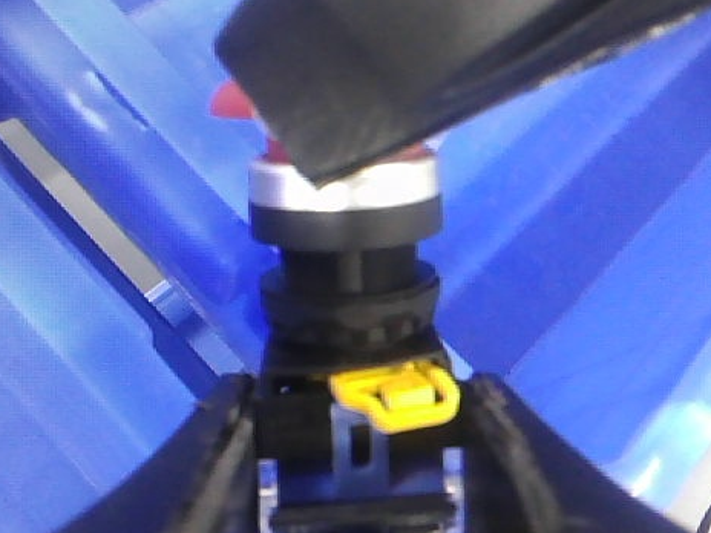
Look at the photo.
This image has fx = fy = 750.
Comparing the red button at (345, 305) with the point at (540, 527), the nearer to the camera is the point at (540, 527).
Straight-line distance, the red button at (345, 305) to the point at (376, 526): 3.5 cm.
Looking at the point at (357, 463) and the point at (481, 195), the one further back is the point at (481, 195).
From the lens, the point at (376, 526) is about 12.0 cm away.
